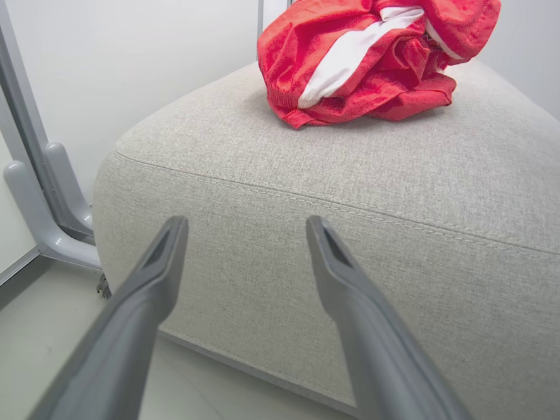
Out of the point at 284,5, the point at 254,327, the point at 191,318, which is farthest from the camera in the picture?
the point at 284,5

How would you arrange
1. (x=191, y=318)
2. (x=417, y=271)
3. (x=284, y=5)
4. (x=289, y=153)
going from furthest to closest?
(x=284, y=5) → (x=191, y=318) → (x=289, y=153) → (x=417, y=271)

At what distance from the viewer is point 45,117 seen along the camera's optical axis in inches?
19.42

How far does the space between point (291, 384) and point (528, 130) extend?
0.37m

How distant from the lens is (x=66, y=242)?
54.9cm

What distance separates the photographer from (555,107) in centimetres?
113.7

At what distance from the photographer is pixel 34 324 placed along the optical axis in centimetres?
48.8

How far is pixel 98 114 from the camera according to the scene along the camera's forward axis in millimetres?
604

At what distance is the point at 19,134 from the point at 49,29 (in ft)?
0.59

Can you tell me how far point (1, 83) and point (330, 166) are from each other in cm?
51.4

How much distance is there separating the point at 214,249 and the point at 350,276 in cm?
21.3

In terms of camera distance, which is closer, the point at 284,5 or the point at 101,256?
the point at 101,256

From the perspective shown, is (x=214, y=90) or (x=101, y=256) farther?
(x=214, y=90)

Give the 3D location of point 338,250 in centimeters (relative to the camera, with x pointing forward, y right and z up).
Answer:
(8.7, 1.6, -1.1)

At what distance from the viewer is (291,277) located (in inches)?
10.30

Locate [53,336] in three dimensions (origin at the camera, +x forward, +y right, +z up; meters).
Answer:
(0.475, -0.371, -0.208)

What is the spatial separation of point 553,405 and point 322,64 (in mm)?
330

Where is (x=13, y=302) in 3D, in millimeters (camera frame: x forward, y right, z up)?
(516, -483, -169)

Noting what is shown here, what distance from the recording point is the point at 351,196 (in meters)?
0.25

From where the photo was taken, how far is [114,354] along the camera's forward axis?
0.192 ft

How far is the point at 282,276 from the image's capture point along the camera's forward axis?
0.26 meters

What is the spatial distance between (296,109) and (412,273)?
0.17 meters

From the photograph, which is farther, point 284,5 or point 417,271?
point 284,5
